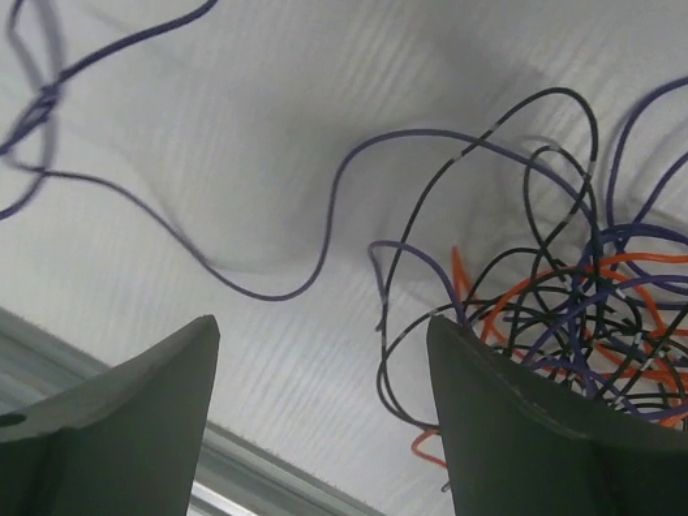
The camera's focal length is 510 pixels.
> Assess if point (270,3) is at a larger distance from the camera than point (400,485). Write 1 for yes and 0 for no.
0
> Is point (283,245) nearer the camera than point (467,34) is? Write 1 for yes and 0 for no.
0
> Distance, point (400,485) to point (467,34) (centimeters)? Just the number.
17.4
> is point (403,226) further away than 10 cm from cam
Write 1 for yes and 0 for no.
1
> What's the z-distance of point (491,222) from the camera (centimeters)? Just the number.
16.6
